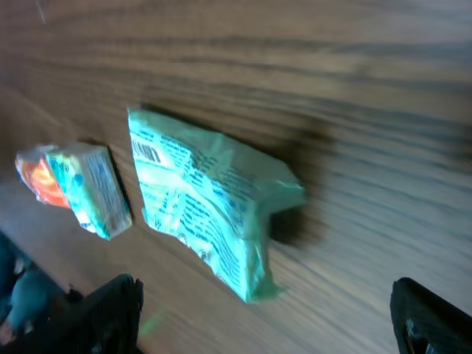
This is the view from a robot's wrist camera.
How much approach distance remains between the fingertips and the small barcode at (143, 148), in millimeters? 91 mm
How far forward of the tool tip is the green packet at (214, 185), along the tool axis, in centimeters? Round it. 5 cm
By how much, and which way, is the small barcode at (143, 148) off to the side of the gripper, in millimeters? 71 mm to the left
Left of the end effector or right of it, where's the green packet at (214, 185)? left
